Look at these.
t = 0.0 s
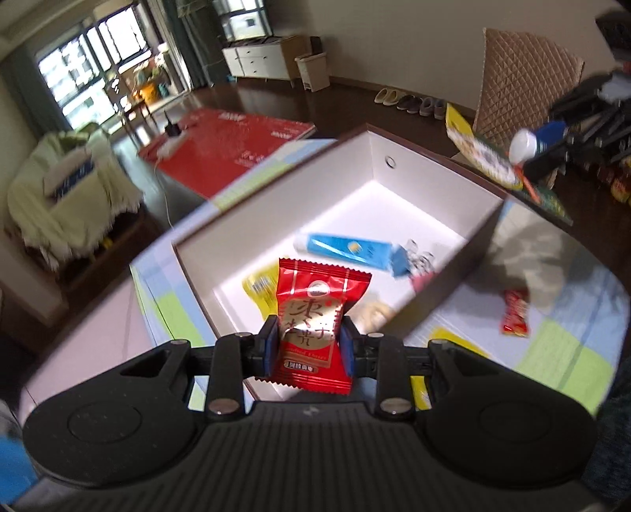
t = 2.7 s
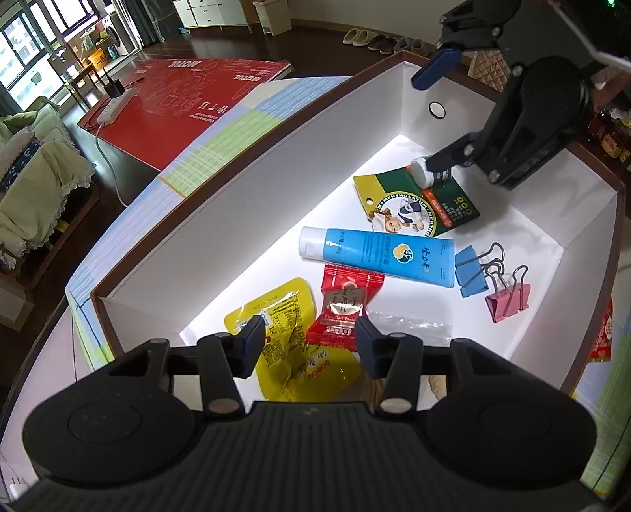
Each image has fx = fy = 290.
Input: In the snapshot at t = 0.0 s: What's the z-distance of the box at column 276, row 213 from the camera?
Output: Roughly 42.5 cm.
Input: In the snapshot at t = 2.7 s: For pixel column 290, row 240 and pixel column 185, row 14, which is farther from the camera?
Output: I think pixel column 185, row 14.
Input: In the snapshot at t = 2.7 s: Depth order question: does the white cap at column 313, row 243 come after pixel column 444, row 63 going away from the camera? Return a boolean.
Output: True
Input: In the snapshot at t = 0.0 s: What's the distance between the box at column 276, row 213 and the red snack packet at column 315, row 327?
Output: approx 31.2 cm
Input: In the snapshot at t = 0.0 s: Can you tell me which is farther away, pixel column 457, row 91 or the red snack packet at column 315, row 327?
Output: Pixel column 457, row 91 is the more distant one.
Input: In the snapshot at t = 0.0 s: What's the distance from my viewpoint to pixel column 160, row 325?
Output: About 40.8 cm.
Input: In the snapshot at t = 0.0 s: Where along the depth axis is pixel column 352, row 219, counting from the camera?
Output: Close to 47.0 cm.
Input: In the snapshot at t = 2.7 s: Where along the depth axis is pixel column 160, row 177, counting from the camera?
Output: I'd say 37.1 cm.
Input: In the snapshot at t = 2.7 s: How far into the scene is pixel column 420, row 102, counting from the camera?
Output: 27.0 cm.
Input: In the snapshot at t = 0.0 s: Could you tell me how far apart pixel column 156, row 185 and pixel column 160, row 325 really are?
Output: Roughly 211.6 cm.
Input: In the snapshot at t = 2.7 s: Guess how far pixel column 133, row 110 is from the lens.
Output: It's roughly 65.8 cm from the lens.
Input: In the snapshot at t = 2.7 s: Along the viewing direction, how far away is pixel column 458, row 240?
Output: The camera is 25.8 cm from pixel column 458, row 240.
